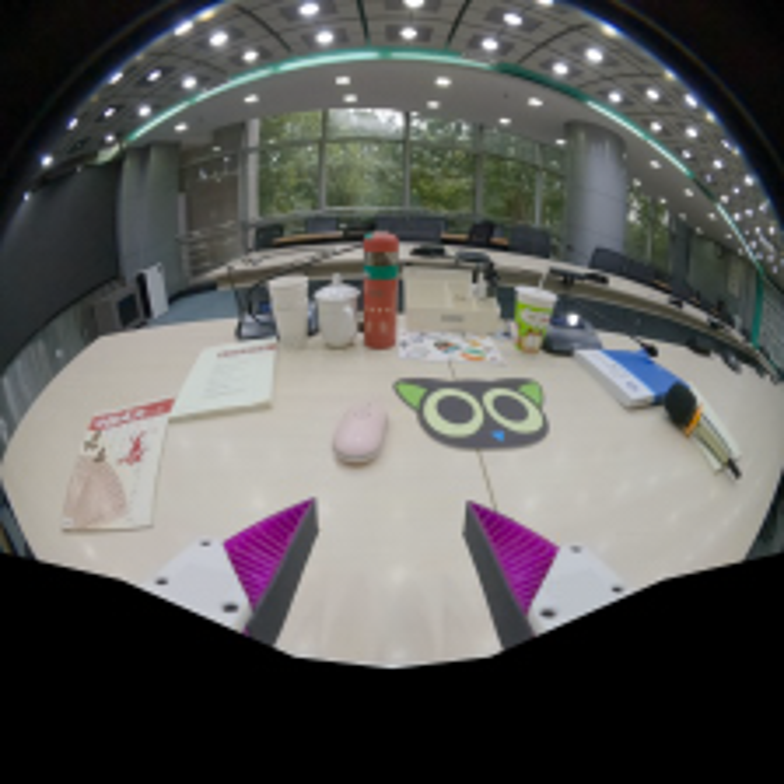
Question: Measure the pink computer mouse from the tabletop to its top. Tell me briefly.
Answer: The pink computer mouse rises 2.8 centimetres from the tabletop.

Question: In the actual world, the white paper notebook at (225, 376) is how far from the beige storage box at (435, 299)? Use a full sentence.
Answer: The distance from the white paper notebook at (225, 376) to the beige storage box at (435, 299) is 49.0 centimetres.

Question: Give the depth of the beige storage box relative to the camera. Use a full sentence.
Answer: The distance from the camera to the beige storage box is 69.9 centimetres.

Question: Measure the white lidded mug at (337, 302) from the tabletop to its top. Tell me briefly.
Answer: The white lidded mug at (337, 302) stands 12.2 centimetres high.

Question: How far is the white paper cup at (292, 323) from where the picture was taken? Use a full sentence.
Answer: The white paper cup at (292, 323) has a depth from the camera of 56.7 centimetres.

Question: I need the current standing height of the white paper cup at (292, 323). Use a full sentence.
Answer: In this pose, the height of the white paper cup at (292, 323) is 8.1 centimetres.

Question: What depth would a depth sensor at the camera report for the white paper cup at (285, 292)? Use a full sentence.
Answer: The camera is separated from the white paper cup at (285, 292) by 52.3 centimetres.

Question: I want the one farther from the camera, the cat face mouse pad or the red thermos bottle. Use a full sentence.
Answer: Between the cat face mouse pad and the red thermos bottle, the greater distance from the camera belongs to the red thermos bottle.

